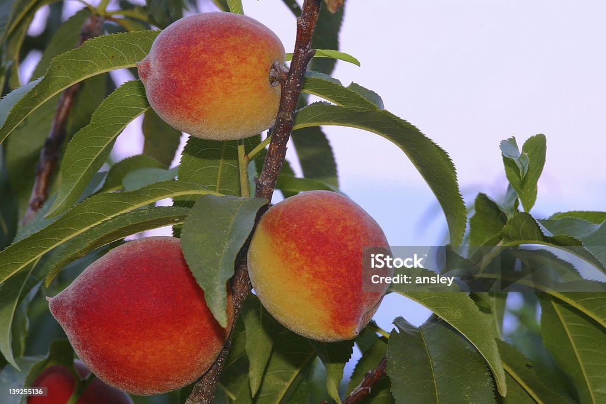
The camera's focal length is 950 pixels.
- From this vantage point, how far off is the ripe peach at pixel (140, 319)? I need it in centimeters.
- 40.2 cm.
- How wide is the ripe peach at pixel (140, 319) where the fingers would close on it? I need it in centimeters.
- 6.9 cm.
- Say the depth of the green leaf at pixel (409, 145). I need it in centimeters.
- 44.9 cm.
